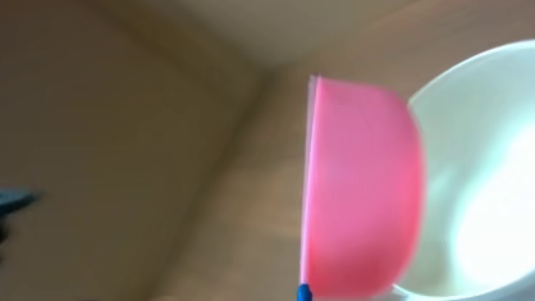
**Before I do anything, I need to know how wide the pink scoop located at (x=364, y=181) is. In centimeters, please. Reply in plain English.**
The width of the pink scoop located at (x=364, y=181) is 3.2 centimeters.

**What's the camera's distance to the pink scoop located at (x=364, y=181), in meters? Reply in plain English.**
The pink scoop located at (x=364, y=181) has a depth from the camera of 0.108 meters.

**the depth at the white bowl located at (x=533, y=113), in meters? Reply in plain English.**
The camera sees the white bowl located at (x=533, y=113) at a depth of 0.273 meters.

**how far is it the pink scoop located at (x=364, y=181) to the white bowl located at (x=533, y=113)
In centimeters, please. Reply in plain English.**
The real-world distance between the pink scoop located at (x=364, y=181) and the white bowl located at (x=533, y=113) is approximately 21.9 centimeters.

